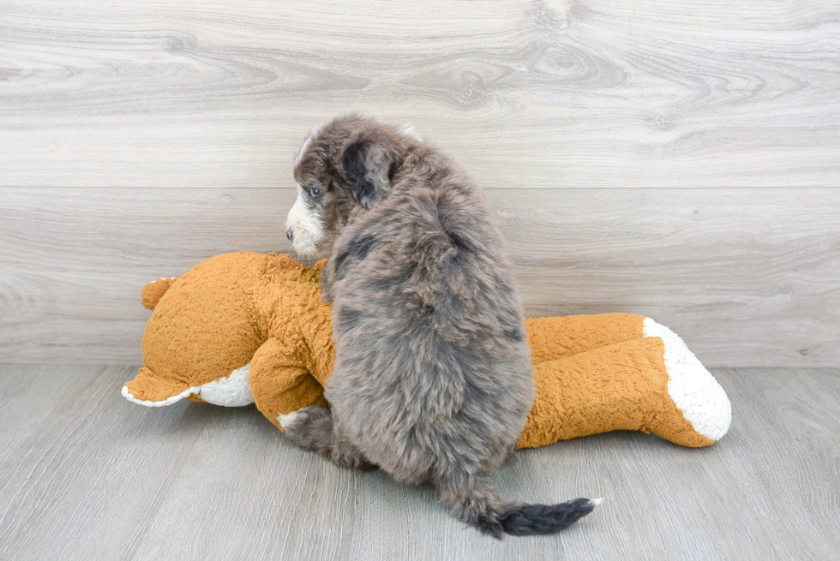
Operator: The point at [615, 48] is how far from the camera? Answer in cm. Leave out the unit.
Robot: 76.2
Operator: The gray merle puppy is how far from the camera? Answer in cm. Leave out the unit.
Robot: 60.0
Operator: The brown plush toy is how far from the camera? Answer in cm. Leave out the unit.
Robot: 69.3
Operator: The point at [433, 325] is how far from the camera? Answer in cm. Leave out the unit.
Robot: 59.9
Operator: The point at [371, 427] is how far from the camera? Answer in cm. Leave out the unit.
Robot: 61.3
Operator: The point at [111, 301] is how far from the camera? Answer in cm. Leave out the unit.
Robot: 85.8
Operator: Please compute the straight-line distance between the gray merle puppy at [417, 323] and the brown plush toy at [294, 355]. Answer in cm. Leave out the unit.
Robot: 15.0
